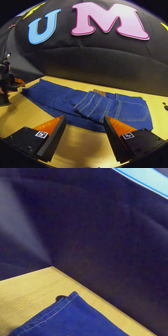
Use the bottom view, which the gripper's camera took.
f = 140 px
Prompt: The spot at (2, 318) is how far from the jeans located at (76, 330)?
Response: Straight line: 13.4 centimetres.

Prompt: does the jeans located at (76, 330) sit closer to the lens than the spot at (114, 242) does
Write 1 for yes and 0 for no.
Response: 1

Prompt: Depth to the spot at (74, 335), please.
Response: The spot at (74, 335) sits about 18.7 centimetres away.

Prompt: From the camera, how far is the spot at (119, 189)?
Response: 25.5 centimetres.

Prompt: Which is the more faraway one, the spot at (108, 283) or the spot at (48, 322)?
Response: The spot at (108, 283).

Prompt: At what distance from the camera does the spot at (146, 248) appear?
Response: The depth is 27.1 centimetres.

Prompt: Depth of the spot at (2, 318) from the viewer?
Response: It's 16.1 centimetres away.

